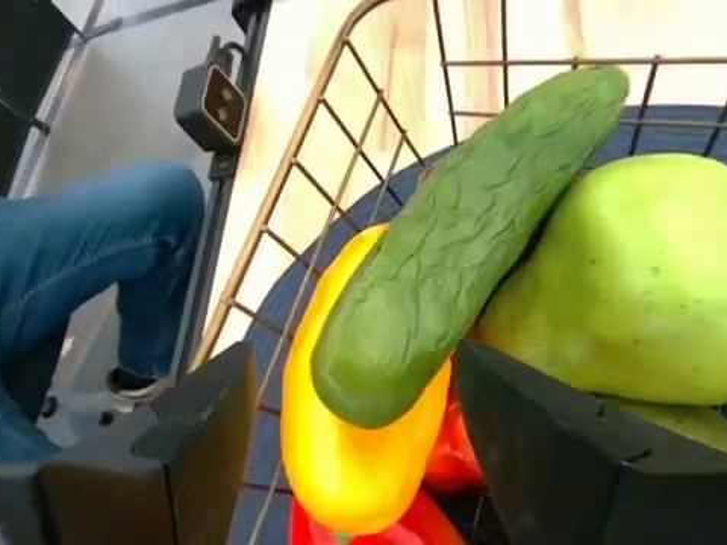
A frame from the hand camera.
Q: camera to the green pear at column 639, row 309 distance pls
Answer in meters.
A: 0.125 meters.
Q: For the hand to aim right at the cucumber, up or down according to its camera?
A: Up.
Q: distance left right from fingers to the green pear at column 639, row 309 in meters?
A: Right: 0.075 meters.
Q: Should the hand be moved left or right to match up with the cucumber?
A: Right.
